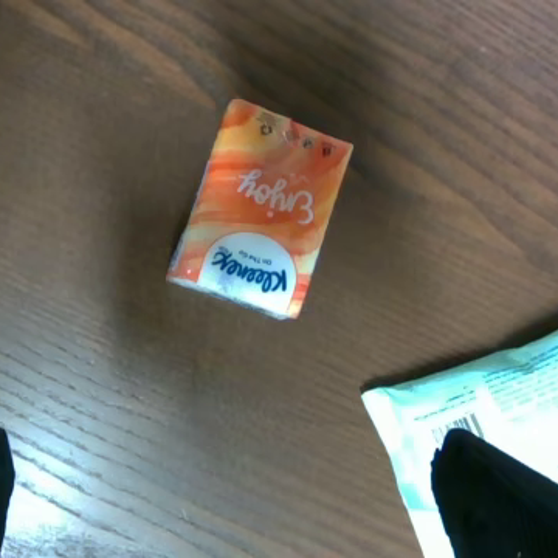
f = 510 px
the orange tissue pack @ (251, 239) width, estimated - 0.05 m.
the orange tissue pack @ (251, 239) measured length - 0.07 m.
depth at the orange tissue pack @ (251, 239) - 0.19 m.
